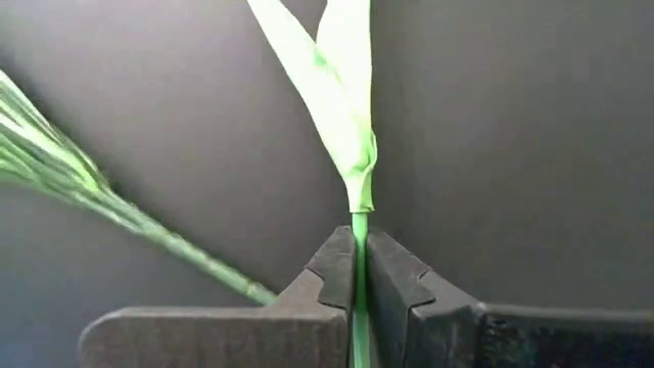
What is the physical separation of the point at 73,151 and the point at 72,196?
1.8cm

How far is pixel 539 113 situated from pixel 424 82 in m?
0.04

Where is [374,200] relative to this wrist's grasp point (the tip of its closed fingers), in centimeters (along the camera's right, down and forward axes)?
(0.7, -1.4, 1.4)

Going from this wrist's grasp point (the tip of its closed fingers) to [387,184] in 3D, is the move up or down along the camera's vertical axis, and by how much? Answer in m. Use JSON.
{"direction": "up", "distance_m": 0.020}

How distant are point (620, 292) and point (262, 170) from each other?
13.4cm

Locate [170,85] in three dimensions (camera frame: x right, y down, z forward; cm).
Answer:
(-6.5, -4.1, 13.4)

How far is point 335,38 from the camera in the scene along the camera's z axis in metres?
0.11

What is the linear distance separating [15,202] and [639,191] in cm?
24.2

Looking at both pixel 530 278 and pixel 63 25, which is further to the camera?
pixel 63 25

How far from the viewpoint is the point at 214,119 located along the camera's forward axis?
132mm

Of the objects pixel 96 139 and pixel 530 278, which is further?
pixel 96 139

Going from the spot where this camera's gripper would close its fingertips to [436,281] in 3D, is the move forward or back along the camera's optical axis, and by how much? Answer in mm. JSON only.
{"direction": "back", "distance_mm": 41}

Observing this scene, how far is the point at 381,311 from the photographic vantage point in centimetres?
7.7

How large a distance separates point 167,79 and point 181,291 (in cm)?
8.6

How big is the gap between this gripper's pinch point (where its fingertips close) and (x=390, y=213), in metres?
0.02

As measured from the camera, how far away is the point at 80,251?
0.14m

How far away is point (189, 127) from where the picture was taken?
13.3 centimetres

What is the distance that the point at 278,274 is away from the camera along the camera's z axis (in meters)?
0.13

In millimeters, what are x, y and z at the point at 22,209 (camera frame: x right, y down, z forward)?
(-129, 9, 138)

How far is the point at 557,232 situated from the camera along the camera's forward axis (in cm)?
11.6

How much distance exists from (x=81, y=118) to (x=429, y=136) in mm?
143

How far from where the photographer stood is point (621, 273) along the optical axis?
113 mm

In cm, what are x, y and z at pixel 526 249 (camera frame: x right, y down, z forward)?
(7.0, 2.2, 11.7)

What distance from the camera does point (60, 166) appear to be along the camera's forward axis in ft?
0.41
